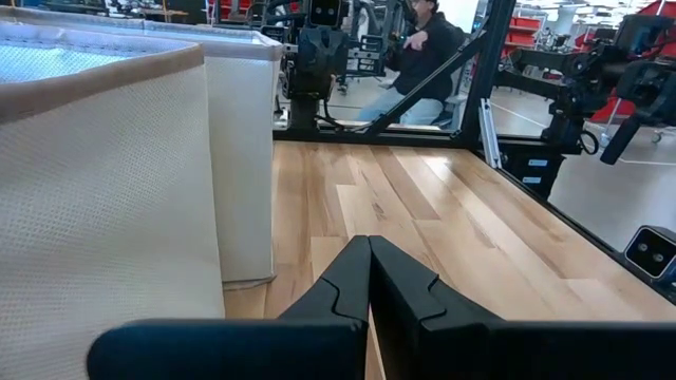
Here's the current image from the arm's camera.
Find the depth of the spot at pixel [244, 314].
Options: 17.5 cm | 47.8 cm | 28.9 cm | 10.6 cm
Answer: 28.9 cm
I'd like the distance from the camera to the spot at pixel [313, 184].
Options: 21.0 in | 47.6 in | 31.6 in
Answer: 21.0 in
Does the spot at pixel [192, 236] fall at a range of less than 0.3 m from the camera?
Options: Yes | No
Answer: Yes
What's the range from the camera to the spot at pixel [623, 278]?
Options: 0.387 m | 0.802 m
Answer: 0.387 m
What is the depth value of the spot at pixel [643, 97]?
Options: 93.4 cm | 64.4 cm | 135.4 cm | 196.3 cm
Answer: 64.4 cm
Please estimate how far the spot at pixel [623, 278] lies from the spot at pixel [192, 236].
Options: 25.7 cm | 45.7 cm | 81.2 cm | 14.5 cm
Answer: 45.7 cm
